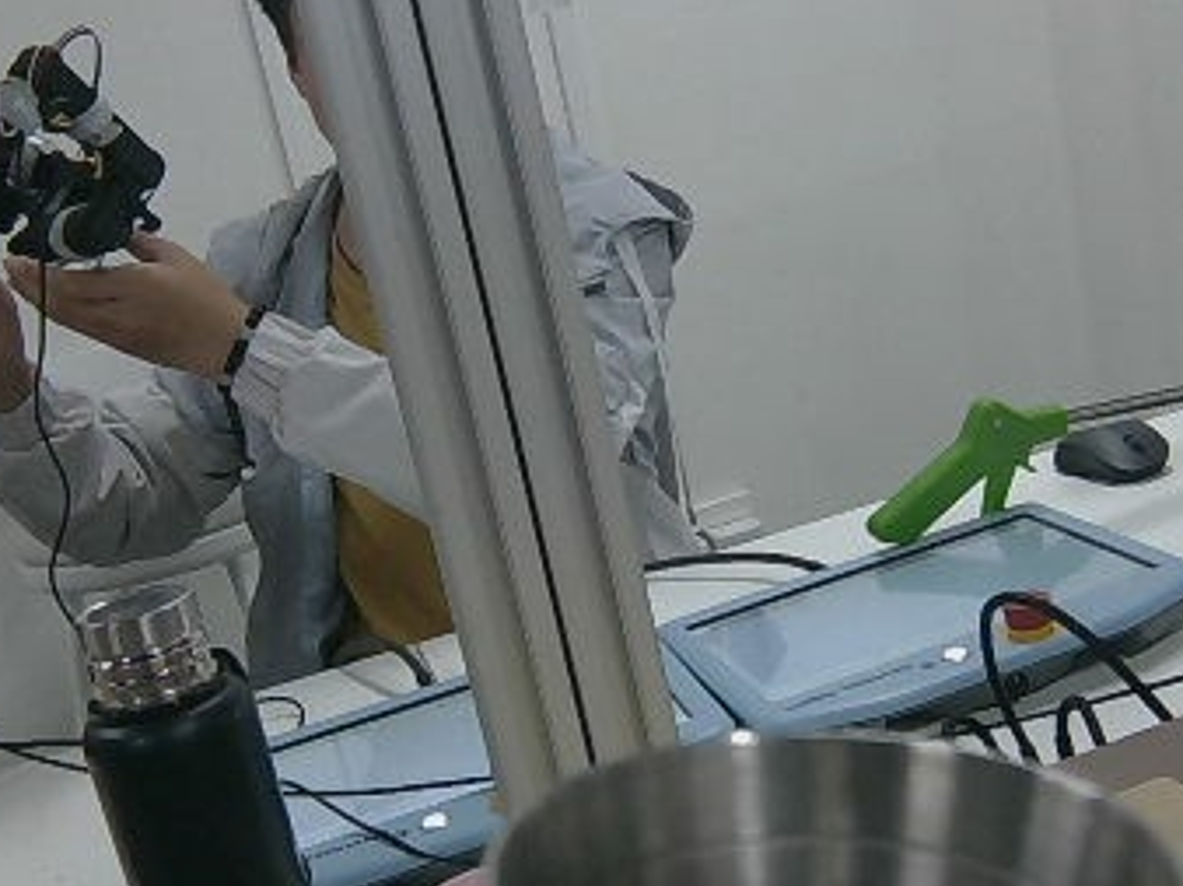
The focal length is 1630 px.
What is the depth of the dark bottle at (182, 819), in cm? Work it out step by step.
Physical span ~ 6.6 cm
Endpoints: (117, 841), (276, 788)
Span in the image = sqrt((276 - 117)**2 + (841 - 788)**2) = 168 px
Depth = focal length * physical span / span in the image = 1630 * 6.6 / 168 = 64.0 cm
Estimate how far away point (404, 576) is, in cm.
142.1
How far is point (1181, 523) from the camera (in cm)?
115.3
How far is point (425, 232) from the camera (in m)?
0.492
